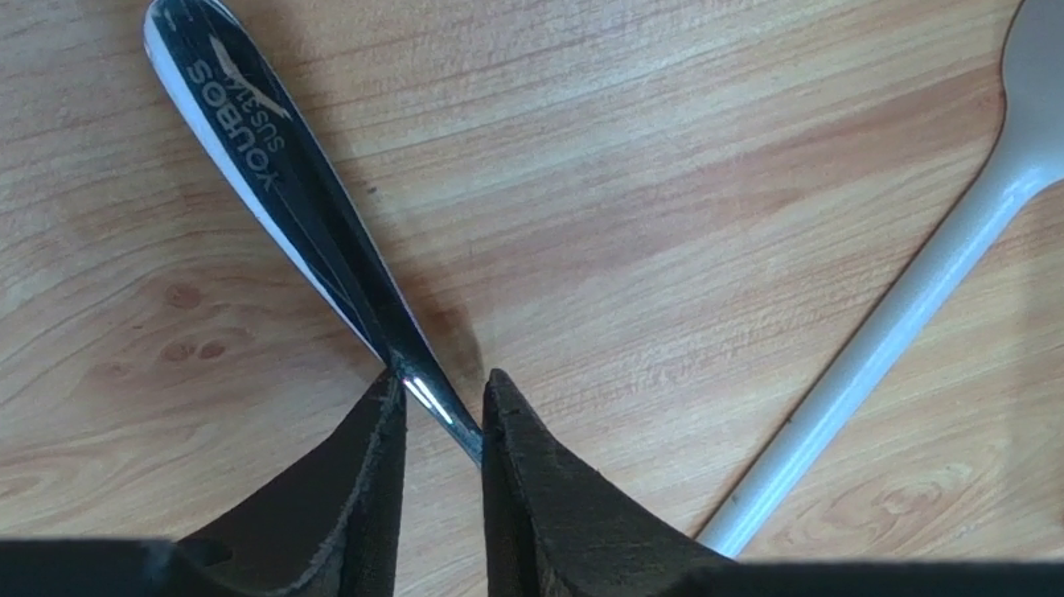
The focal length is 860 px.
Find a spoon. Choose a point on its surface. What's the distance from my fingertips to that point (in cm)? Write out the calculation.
Where the fingertips would meet: at (442, 387), depth ≈ 14.9 cm
Spoon: at (226, 89), depth ≈ 11.3 cm
Ahead = object depth − fingertip depth = 11.3 − 14.9 = -3.6 cm
Right of the fingertips ≈ -2.8 cm
Down from the fingertips ≈ -4.4 cm
Distance = √(ahead² + right² + down²) = √((-3.6)² + (-2.8)² + (-4.4)²) = 6.3 cm
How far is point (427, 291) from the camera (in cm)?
14.3
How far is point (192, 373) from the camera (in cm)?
14.2
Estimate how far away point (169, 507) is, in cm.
15.7
